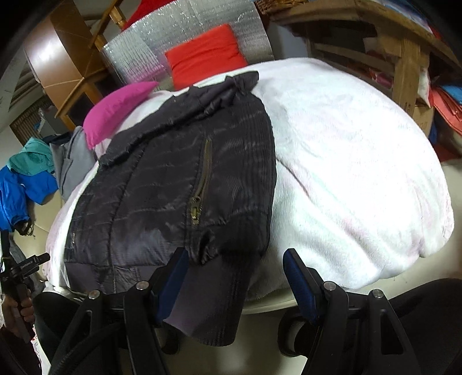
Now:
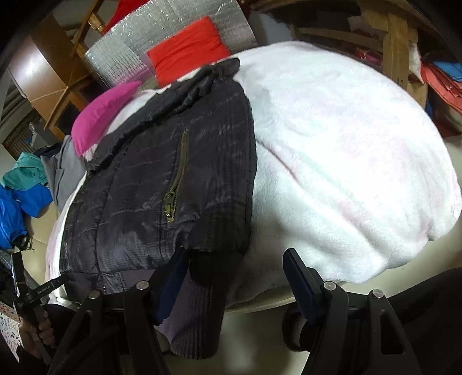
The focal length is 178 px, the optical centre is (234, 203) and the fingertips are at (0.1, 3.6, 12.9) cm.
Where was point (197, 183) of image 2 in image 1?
[224, 192]
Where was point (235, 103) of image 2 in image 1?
[259, 121]
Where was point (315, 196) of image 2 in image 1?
[323, 212]
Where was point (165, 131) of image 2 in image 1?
[187, 137]
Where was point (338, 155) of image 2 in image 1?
[345, 178]
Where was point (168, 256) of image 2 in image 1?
[192, 254]
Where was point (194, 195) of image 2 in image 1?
[220, 202]
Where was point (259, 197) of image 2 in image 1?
[276, 209]
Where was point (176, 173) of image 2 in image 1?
[200, 179]
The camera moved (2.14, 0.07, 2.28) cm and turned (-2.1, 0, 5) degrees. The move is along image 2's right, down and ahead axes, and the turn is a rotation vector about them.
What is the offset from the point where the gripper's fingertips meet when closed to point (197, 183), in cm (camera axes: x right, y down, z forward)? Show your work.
Match in image 1: (224, 192)
Lens distortion: small
Without the rotation = (224, 192) rotated by (2.1, 0, -5) degrees = (223, 186)
Disparity in x = 223 − 197 = 26 px
Pixels from centre = 223 − 234 = -11 px
Depth = (focal length × move right − pixels from centre × move ahead) ÷ disparity = (178 × 2.14 − (-11) × 2.28) ÷ 26 = (380.92 − (-25.08)) ÷ 26 = 406 ÷ 26 = 15.6 cm
Right of the camera = (x − centre x) × depth ÷ focal length = (197 − 234) × 15.6 ÷ 178 = -3.2 cm
Down from the camera = (y − centre y) × depth ÷ focal length = (183 − 203) × 15.6 ÷ 178 = -1.8 cm
Offset = (right, down, depth) − fingertips = (-3.2, -1.8, 15.6) − (0.1, 3.6, 12.9) = (-3.3, -5.4, 2.7) cm
If I closed now, would that point be between the fingertips? no
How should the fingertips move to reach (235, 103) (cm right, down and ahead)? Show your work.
Match in image 1: (259, 121)
Lens distortion: too large to triangulate
Depth ≈ 19.5 cm
Right of the camera ≈ 0.2 cm
Down from the camera ≈ -12.4 cm
Offset = (right, down, depth) − fingertips = (0.2, -12.4, 19.5) − (0.1, 3.6, 12.9) = (0.1, -16.0, 6.6) cm
If I closed now, would that point be between the fingertips? no
